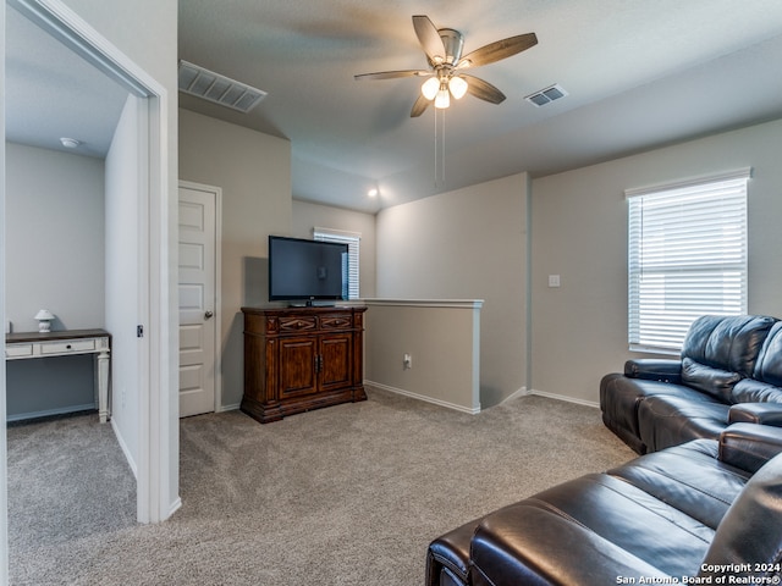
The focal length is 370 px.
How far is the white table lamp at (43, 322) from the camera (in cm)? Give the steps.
Edge pixels: (44, 308), (44, 332)
Physical size ≈ 21.3 cm
Size in pixels = 332 - 308 = 24 px
Distance = focal length · physical size / size in pixels = 370 · 21.3 / 24 = 328.4 cm
